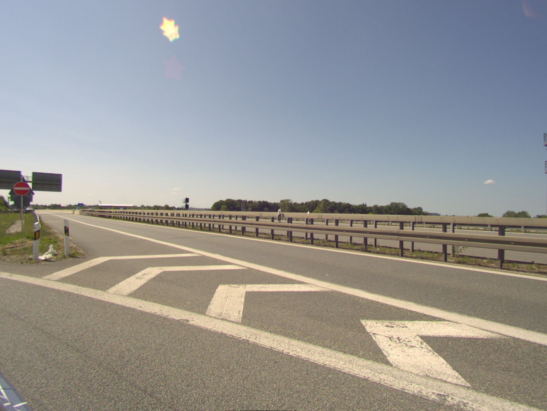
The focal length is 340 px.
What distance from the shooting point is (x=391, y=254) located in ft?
35.2

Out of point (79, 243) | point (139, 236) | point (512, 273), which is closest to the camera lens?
point (512, 273)

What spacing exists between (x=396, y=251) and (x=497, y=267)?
3.40m

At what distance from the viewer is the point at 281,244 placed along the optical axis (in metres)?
13.1

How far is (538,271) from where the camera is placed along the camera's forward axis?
26.5ft

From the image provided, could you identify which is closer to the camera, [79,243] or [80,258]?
[80,258]

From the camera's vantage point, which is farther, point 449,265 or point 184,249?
point 184,249

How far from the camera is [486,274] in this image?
23.5 feet

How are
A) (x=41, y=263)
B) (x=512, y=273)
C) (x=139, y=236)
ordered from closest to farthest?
(x=512, y=273) → (x=41, y=263) → (x=139, y=236)

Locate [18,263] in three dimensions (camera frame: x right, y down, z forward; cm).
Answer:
(-690, 153, 901)

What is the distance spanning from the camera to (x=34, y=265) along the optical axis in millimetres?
8531

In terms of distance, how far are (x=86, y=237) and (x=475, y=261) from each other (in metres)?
15.4

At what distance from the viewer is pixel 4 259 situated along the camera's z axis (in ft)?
31.5

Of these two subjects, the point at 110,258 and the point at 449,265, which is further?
the point at 110,258

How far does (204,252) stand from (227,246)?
1.76 metres

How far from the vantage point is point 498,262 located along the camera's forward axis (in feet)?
30.9

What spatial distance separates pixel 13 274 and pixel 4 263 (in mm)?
2240

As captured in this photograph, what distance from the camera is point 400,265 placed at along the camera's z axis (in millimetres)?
8197

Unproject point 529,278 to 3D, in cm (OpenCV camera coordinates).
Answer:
(488, 135, 669)

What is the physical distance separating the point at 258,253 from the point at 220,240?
477 centimetres

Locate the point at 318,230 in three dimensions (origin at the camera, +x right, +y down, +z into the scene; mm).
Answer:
(1674, 913, 12849)

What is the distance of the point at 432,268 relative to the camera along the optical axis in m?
7.78

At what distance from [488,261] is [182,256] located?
845 cm
